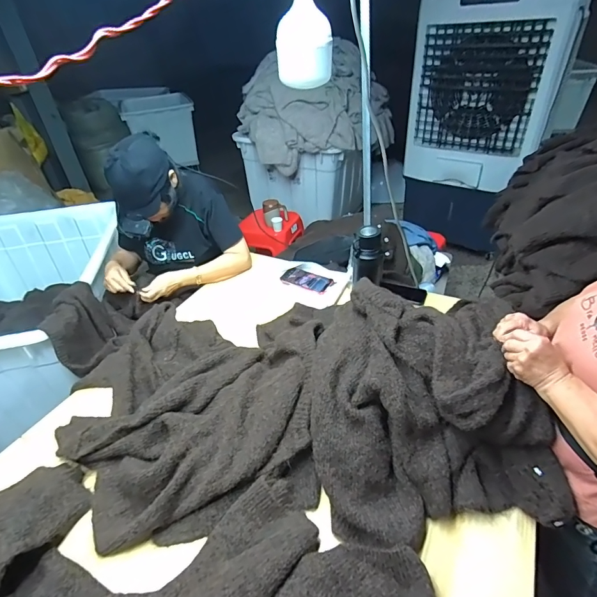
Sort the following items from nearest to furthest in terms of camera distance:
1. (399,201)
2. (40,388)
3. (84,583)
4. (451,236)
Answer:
(84,583) → (40,388) → (451,236) → (399,201)

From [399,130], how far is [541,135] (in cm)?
82.6

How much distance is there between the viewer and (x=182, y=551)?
2.053 feet

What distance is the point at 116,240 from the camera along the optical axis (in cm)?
143.4

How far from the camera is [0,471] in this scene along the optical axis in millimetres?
762

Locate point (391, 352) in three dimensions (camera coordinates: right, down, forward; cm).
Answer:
(17.1, 9.9, 69.2)

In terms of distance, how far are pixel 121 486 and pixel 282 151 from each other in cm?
178.5

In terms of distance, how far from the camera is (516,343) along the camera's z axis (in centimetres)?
60.5

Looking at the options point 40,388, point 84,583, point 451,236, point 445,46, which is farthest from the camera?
point 451,236

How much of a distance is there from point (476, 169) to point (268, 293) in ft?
5.251

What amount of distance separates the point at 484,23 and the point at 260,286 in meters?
1.709

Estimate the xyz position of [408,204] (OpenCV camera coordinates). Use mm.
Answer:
(758, -647, 2606)

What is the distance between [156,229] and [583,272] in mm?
1221

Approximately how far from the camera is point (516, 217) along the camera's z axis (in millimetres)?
1096

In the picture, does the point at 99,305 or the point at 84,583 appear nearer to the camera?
the point at 84,583

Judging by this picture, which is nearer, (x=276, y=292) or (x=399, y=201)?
(x=276, y=292)

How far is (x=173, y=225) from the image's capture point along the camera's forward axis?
1264 millimetres

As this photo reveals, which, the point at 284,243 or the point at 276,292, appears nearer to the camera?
the point at 276,292

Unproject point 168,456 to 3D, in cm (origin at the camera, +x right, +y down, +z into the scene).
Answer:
(-23.4, 28.4, 67.8)

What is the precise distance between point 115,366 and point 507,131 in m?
2.139

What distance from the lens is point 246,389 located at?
2.582 ft

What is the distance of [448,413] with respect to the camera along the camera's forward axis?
0.640 m

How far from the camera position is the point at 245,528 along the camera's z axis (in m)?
0.623
